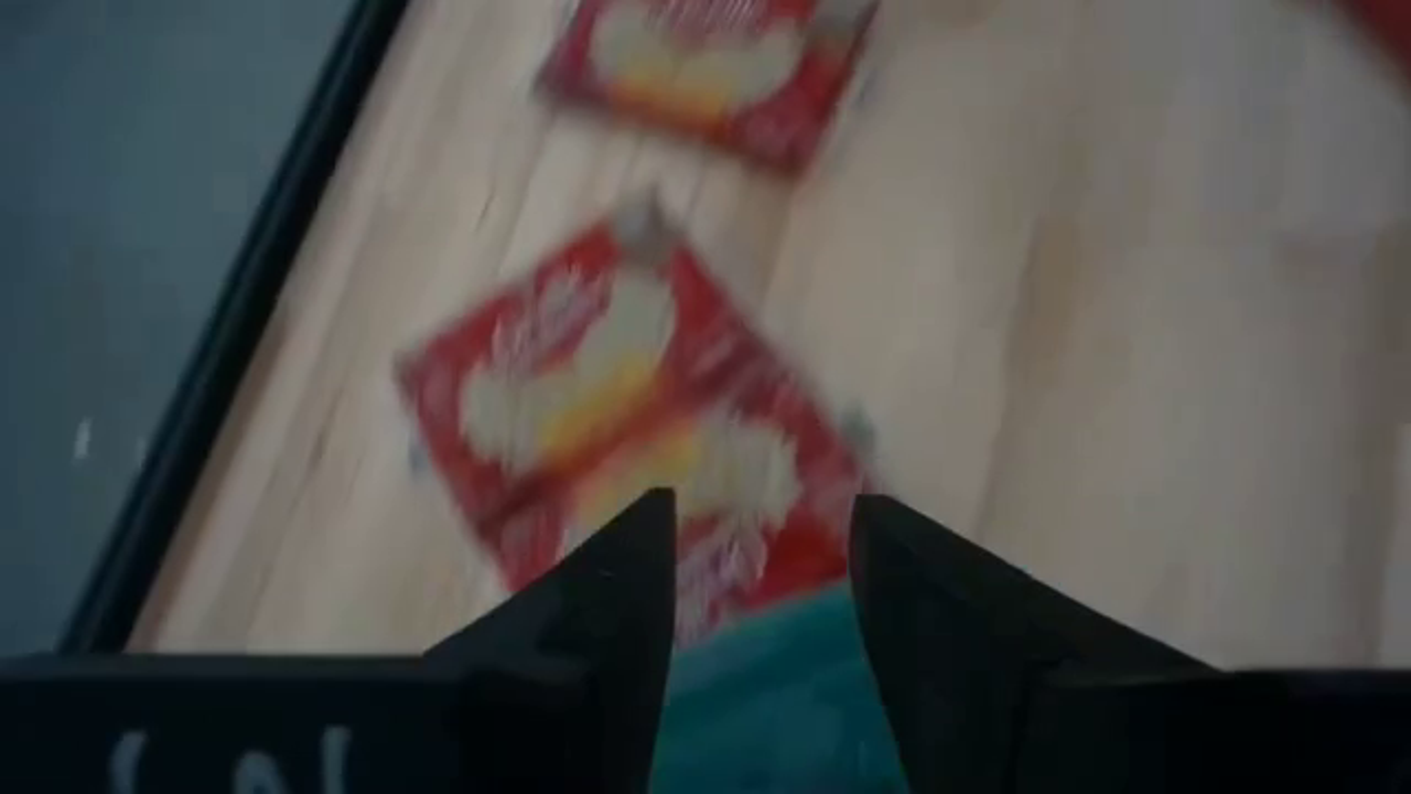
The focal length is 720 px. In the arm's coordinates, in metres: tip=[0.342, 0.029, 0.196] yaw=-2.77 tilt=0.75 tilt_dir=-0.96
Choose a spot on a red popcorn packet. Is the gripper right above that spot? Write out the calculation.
Red popcorn packet: pixel (728, 69)
Going straight down, the gripper lands at: (838, 621)
Gap right in the image: about -0.036 m
Gap up in the image: about 0.265 m
Image right, in the arm's axes = (cos(yaw), sin(yaw)) = (cos(-2.77), sin(-2.77)) = (-0.932, -0.363)
Image up, in the arm's axes = (-sin(yaw), cos(yaw)) = (0.363, -0.932)
Move = gap right * image right + gap up * image up = -0.036 * (-0.932, -0.363) + 0.265 * (0.363, -0.932) = (0.130, -0.234) m
Target = tip + move = (0.342, 0.029) + (0.130, -0.234) = (0.472, -0.205) m
Distance to move = sqrt(0.130^2 + (-0.234)^2) = 0.268 m
Lined up (within 0.02 m)? 0.268 >= 0.02, so no
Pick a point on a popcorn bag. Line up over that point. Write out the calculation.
Popcorn bag: pixel (600, 389)
Going straight down, the gripper lands at: (838, 621)
Gap right in the image: about -0.097 m
Gap up in the image: about 0.100 m
Image right, in the arm's axes = (cos(yaw), sin(yaw)) = (cos(-2.77), sin(-2.77)) = (-0.932, -0.363)
Image up, in the arm's axes = (-sin(yaw), cos(yaw)) = (0.363, -0.932)
Move = gap right * image right + gap up * image up = -0.097 * (-0.932, -0.363) + 0.100 * (0.363, -0.932) = (0.127, -0.058) m
Target = tip + move = (0.342, 0.029) + (0.127, -0.058) = (0.469, -0.029) m
Distance to move = sqrt(0.127^2 + (-0.058)^2) = 0.140 m
Lined up before the move (within 0.02 m)? 0.140 >= 0.02, so no
